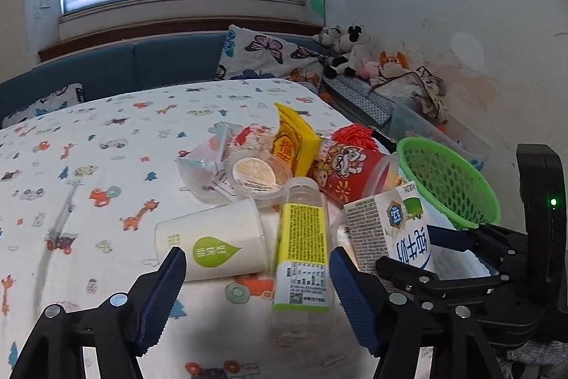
If the paper cup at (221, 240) and the yellow label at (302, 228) were both measured, the longer would be the paper cup.
Left/right direction to push the patterned table cover at (52, 215) to the basket at (444, 177): right.
the depth move for the basket at (444, 177) to reach the patterned table cover at (52, 215), relative to the camera, is closer
